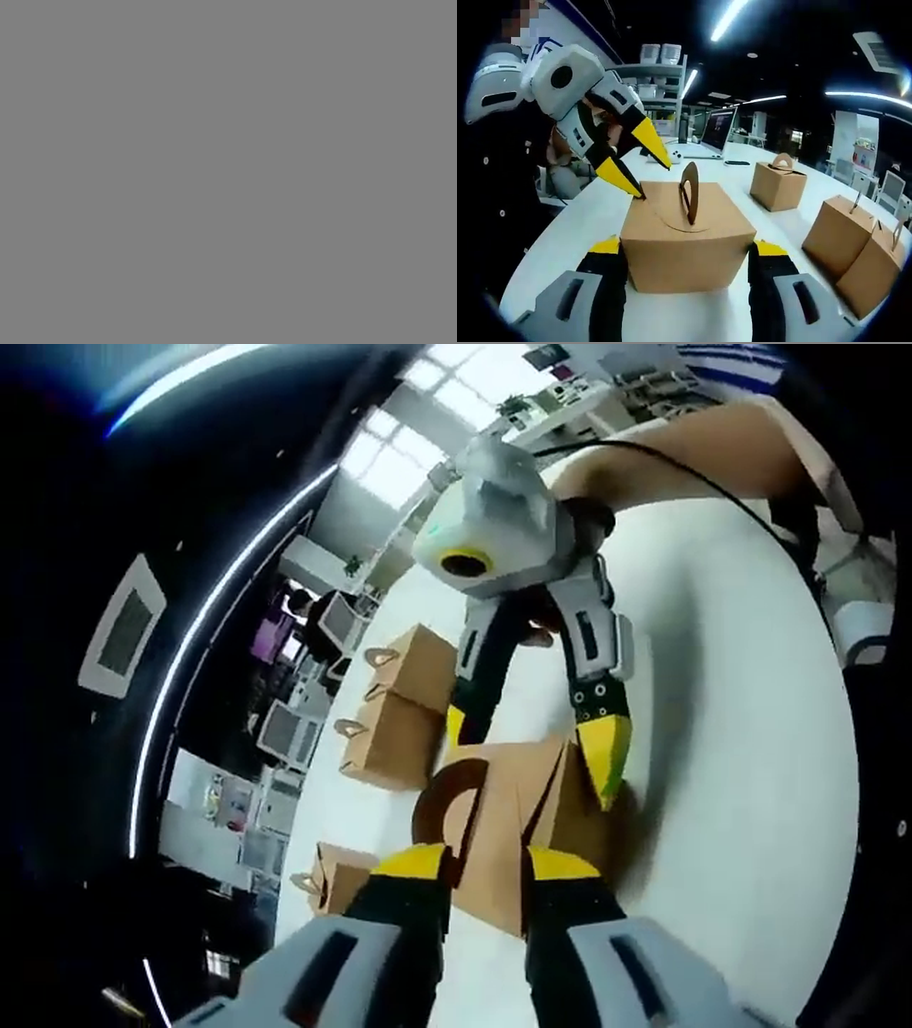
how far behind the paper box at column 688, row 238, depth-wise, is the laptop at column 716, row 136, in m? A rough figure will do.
~0.69 m.

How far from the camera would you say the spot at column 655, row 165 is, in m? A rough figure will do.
~0.51 m.

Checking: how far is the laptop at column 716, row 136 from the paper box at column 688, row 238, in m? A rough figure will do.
~0.75 m.

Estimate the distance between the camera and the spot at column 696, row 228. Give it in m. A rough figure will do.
~0.10 m.

